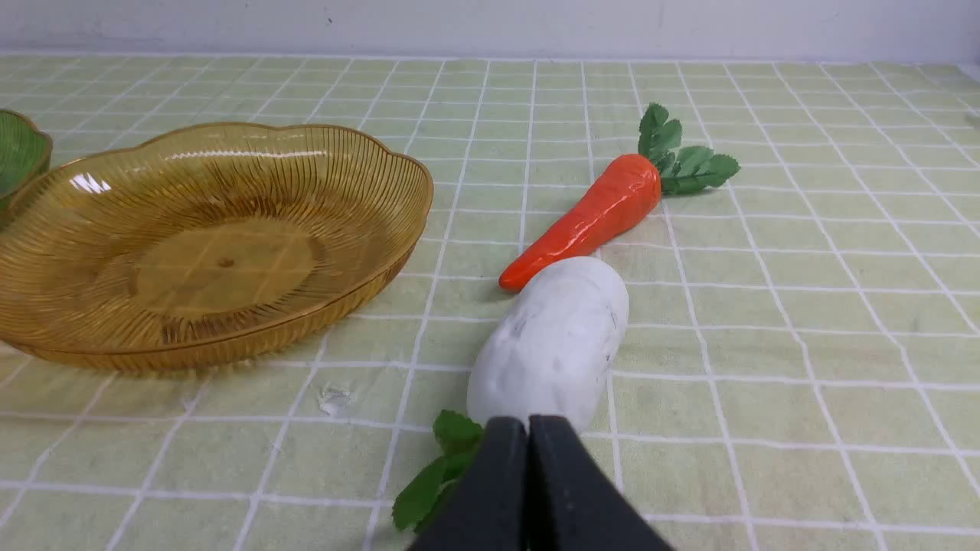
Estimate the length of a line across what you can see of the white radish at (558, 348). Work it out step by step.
Actual size ≈ 5.0 cm
Opposite edges: (498, 326), (609, 367)
Size in the image = sqrt((609 - 498)^2 + (367 - 326)^2) = 118 px
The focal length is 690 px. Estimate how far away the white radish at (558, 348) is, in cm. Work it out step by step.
Depth = focal length * actual size / size in the image = 690 * 5.0 / 118 = 29.2 cm
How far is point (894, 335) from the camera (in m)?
0.36
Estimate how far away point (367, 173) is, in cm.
46.1
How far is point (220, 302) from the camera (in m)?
0.39
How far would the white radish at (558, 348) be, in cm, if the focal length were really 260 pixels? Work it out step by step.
Depth = focal length * actual size / size in the image = 260 * 5.0 / 118 = 11.0 cm
